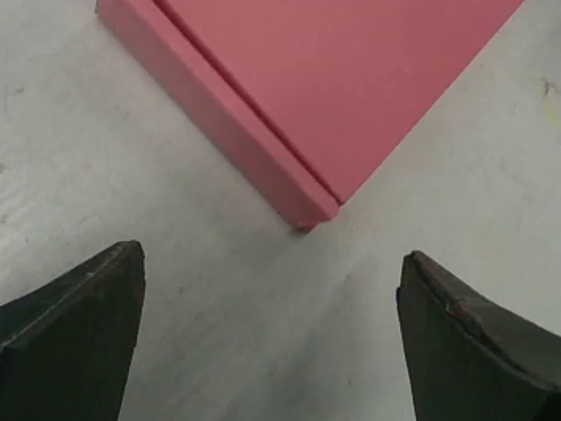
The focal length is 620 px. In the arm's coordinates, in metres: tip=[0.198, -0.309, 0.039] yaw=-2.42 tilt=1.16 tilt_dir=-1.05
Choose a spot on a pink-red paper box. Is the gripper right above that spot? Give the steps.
Pink-red paper box: pixel (309, 10)
Spot straight below the gripper: (237, 270)
Offset right in the image ≈ 0.007 m
Offset up in the image ≈ 0.066 m
Image right, in the arm's axes = (cos(yaw), sin(yaw)) = (cos(-2.42), sin(-2.42)) = (-0.751, -0.661)
Image up, in the arm's axes = (-sin(yaw), cos(yaw)) = (0.661, -0.751)
Move = offset right * image right + offset up * image up = 0.007 * (-0.751, -0.661) + 0.066 * (0.661, -0.751) = (0.038, -0.054) m
Target = tip + move = (0.198, -0.309) + (0.038, -0.054) = (0.236, -0.363) m
Distance to move = sqrt(0.038^2 + (-0.054)^2) = 0.066 m
Lined up (within 0.02 m)? 0.066 >= 0.02, so no
